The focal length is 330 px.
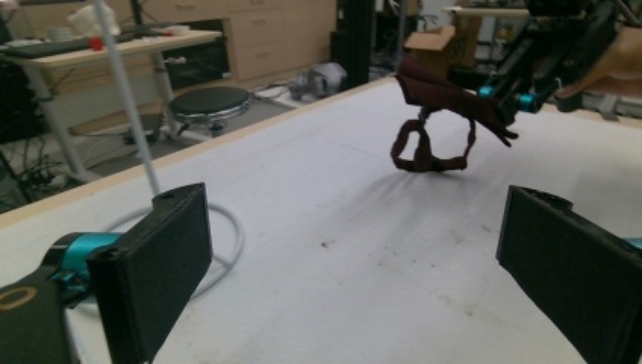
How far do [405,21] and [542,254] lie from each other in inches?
142.71

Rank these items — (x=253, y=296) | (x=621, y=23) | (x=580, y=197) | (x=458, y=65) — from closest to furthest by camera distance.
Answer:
(x=253, y=296)
(x=621, y=23)
(x=580, y=197)
(x=458, y=65)

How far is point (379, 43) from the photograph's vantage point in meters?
3.579

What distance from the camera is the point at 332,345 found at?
204mm

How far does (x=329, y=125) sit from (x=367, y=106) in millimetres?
108

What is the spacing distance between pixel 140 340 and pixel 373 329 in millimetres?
180

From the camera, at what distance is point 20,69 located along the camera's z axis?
6.475 feet

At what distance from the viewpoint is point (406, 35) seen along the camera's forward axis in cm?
343.5

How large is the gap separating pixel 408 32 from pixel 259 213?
144.55 inches

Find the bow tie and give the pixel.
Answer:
(445, 103)

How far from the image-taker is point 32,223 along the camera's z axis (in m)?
0.316

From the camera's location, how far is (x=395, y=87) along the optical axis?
68.5 centimetres

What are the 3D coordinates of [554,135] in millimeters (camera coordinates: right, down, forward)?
(332, -66, 464)

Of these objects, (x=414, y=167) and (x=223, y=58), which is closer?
(x=414, y=167)

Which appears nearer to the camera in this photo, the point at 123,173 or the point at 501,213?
the point at 501,213

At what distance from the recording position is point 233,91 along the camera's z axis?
134.4 centimetres

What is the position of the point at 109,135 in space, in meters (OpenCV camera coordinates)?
(-1.364, -0.298, 2.105)

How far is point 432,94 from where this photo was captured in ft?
0.852
